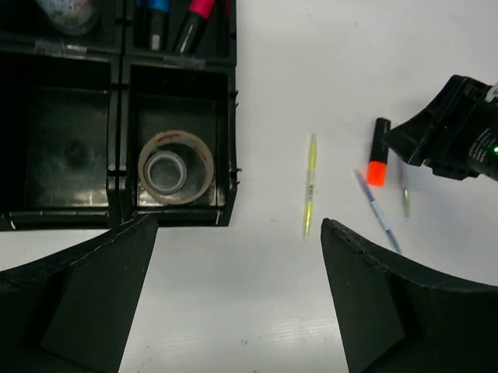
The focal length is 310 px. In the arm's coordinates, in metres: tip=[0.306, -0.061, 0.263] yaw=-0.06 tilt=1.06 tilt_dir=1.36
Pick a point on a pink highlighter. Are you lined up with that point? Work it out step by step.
Pink highlighter: at (192, 29)
Where the gripper would land if it went straight down: (192, 231)
Offset right in the image ≈ -0.013 m
Offset up in the image ≈ 0.264 m
Image right, in the arm's axes = (cos(yaw), sin(yaw)) = (cos(-0.06), sin(-0.06)) = (0.998, -0.060)
Image up, in the arm's axes = (-sin(yaw), cos(yaw)) = (0.060, 0.998)
Move = offset right × image right + offset up × image up = -0.013 × (0.998, -0.060) + 0.264 × (0.060, 0.998) = (0.003, 0.264) m
New position = tip + move = (0.306, -0.061) + (0.003, 0.264) = (0.309, 0.203) m
Length of the move = √(0.003² + 0.264²) = 0.264 m
Lined up (within 0.02 m)? 0.264 ≥ 0.02, so no
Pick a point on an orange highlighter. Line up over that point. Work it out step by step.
Orange highlighter: at (377, 165)
Where the gripper would land if it went straight down: (192, 231)
Offset right in the image ≈ 0.263 m
Offset up in the image ≈ 0.101 m
Image right, in the arm's axes = (cos(yaw), sin(yaw)) = (cos(-0.06), sin(-0.06)) = (0.998, -0.060)
Image up, in the arm's axes = (-sin(yaw), cos(yaw)) = (0.060, 0.998)
Move = offset right × image right + offset up × image up = 0.263 × (0.998, -0.060) + 0.101 × (0.060, 0.998) = (0.269, 0.085) m
New position = tip + move = (0.306, -0.061) + (0.269, 0.085) = (0.575, 0.024) m
Length of the move = √(0.269² + 0.085²) = 0.282 m
Lined up before moving (within 0.02 m)? 0.282 ≥ 0.02, so no
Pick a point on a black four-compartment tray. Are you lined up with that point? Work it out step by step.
Black four-compartment tray: at (87, 97)
Where the gripper would land if it went straight down: (192, 231)
Offset right in the image ≈ -0.134 m
Offset up in the image ≈ 0.159 m
Image right, in the arm's axes = (cos(yaw), sin(yaw)) = (cos(-0.06), sin(-0.06)) = (0.998, -0.060)
Image up, in the arm's axes = (-sin(yaw), cos(yaw)) = (0.060, 0.998)
Move = offset right × image right + offset up × image up = -0.134 × (0.998, -0.060) + 0.159 × (0.060, 0.998) = (-0.124, 0.167) m
New position = tip + move = (0.306, -0.061) + (-0.124, 0.167) = (0.182, 0.106) m
Length of the move = √((-0.124)² + 0.167²) = 0.208 m
Lined up (within 0.02 m)? 0.208 ≥ 0.02, so no
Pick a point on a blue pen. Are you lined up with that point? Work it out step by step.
Blue pen: at (381, 217)
Where the gripper would land if it went straight down: (192, 231)
Offset right in the image ≈ 0.277 m
Offset up in the image ≈ 0.024 m
Image right, in the arm's axes = (cos(yaw), sin(yaw)) = (cos(-0.06), sin(-0.06)) = (0.998, -0.060)
Image up, in the arm's axes = (-sin(yaw), cos(yaw)) = (0.060, 0.998)
Move = offset right × image right + offset up × image up = 0.277 × (0.998, -0.060) + 0.024 × (0.060, 0.998) = (0.278, 0.007) m
New position = tip + move = (0.306, -0.061) + (0.278, 0.007) = (0.584, -0.054) m
Length of the move = √(0.278² + 0.007²) = 0.278 m
Lined up (within 0.02 m)? 0.278 ≥ 0.02, so no
